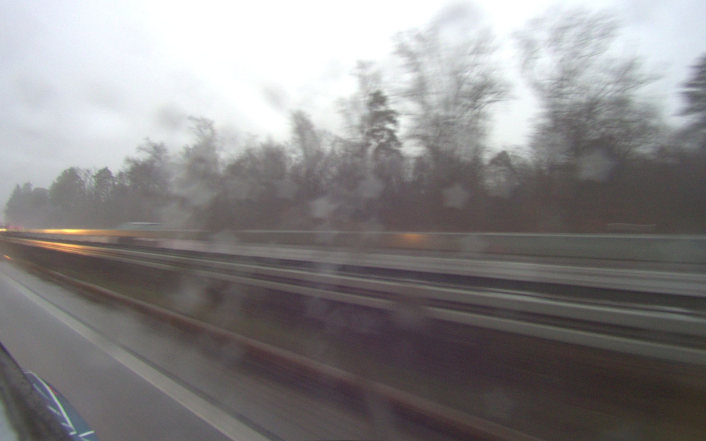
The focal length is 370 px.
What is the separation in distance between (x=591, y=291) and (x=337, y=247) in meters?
2.73

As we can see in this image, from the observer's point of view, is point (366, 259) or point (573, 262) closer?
point (573, 262)

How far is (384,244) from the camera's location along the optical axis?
13.8ft

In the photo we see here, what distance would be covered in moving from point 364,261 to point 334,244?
1.64ft

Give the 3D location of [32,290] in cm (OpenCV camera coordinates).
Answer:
(-771, 169, 900)

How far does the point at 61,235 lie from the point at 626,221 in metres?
17.8

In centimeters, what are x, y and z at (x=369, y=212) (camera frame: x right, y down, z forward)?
(25, -7, 419)

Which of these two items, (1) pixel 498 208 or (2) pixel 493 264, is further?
(1) pixel 498 208

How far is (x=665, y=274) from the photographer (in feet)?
8.59

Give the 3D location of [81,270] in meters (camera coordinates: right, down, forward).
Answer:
(-7.78, 1.45, 10.74)

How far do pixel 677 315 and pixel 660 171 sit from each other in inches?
1048

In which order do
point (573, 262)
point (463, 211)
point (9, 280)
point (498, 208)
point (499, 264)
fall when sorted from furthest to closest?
point (463, 211) > point (498, 208) > point (9, 280) > point (499, 264) > point (573, 262)

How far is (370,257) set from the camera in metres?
4.38

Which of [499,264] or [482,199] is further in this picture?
[482,199]

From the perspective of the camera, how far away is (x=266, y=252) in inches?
218

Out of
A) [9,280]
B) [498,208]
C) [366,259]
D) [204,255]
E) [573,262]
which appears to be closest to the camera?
[573,262]

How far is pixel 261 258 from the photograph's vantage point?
6.65 metres

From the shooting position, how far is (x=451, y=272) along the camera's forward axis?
13.3ft

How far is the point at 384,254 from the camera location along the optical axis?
416cm

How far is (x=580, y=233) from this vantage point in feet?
9.91

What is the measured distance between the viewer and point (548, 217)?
28102mm

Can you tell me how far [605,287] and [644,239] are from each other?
785mm

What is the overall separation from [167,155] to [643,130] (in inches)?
2713
